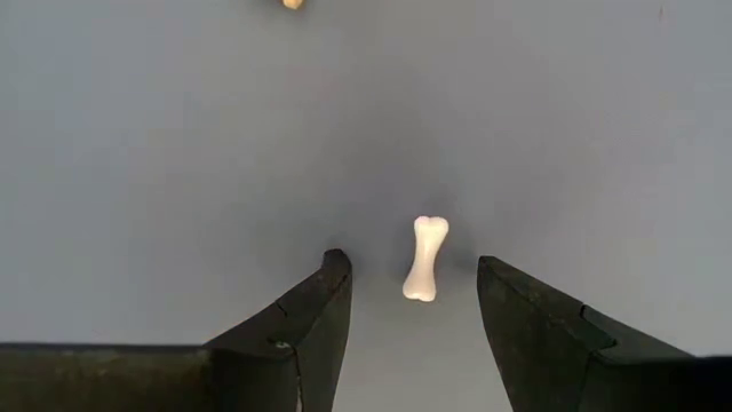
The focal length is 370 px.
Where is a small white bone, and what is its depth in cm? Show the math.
Position in the image: (423, 260)
Opposite edges: (418, 300), (433, 216)
Size in pixels = sqrt((433 - 418)^2 + (300 - 216)^2) = 85 px
Actual size ≈ 2.6 cm
Depth = focal length * actual size / size in pixels = 370 * 2.6 / 85 = 11.3 cm
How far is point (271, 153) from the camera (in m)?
0.10
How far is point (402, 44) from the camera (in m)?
0.10
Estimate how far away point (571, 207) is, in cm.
11.6
